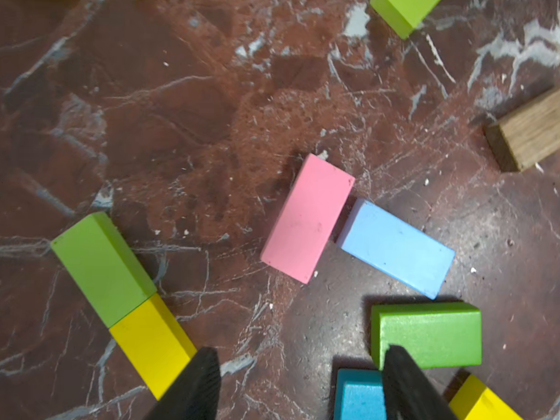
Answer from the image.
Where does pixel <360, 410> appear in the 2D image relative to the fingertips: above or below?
Pixel <360, 410> appears below the fingertips in the 2D image.
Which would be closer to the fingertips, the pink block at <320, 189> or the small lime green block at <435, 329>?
Of the small lime green block at <435, 329> and the pink block at <320, 189>, the fingertips are closer to the pink block.
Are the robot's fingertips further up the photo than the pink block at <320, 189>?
No.
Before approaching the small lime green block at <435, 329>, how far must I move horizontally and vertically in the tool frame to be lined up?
The sideways and vertical offset from the gripper's axis to the small lime green block at <435, 329> is 7.5 cm to the right and 5.8 cm down.
